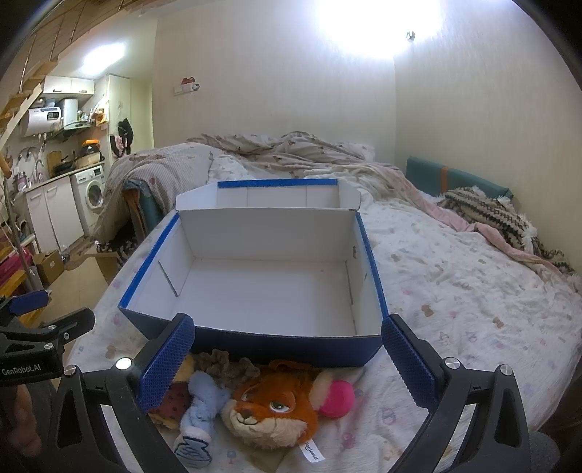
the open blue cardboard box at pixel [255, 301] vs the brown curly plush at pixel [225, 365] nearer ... the brown curly plush
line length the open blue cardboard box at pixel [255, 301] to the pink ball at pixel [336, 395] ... 21.7 cm
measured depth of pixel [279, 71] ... 135.1 cm
